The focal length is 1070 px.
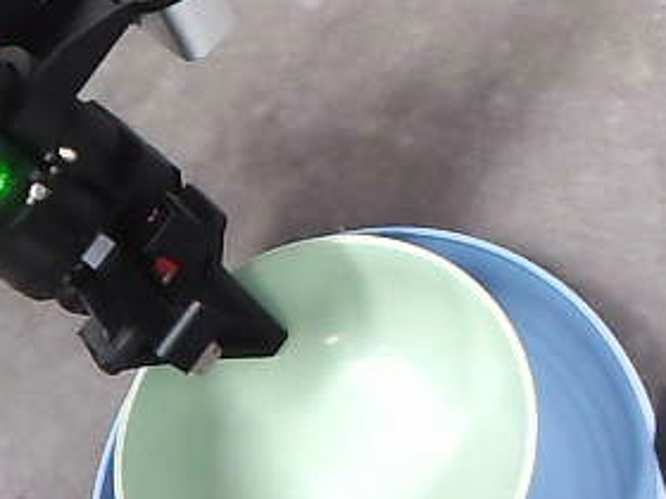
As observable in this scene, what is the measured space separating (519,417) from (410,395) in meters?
0.051

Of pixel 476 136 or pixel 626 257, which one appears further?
pixel 476 136

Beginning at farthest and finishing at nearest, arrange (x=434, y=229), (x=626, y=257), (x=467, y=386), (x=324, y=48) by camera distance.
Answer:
1. (x=324, y=48)
2. (x=434, y=229)
3. (x=626, y=257)
4. (x=467, y=386)

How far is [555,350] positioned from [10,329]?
0.808 feet

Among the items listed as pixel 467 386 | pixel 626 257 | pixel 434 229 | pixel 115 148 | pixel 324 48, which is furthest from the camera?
pixel 324 48

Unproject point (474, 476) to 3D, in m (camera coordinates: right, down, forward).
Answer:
(0.046, 0.074, 0.362)

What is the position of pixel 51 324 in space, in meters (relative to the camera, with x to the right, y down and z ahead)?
(-0.127, 0.034, 0.479)

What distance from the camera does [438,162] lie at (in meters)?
0.459

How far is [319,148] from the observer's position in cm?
48.3

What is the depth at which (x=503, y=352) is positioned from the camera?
0.351 meters

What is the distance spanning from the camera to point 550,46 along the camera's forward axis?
47.2cm

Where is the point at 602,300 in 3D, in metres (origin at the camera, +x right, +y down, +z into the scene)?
(0.098, 0.018, 0.404)

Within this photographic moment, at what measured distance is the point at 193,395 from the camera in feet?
1.254

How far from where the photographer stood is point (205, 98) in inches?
20.60

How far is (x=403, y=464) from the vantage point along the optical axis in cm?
37.7

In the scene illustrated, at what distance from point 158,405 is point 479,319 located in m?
0.113

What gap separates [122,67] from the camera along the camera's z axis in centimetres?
55.4

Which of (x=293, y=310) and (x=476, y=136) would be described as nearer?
(x=293, y=310)

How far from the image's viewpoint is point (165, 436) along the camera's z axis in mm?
372

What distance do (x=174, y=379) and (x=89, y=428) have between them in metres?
0.086

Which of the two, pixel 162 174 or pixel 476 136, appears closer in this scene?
pixel 162 174

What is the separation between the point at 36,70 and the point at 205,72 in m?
0.251

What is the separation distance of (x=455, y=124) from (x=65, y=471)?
0.218 meters
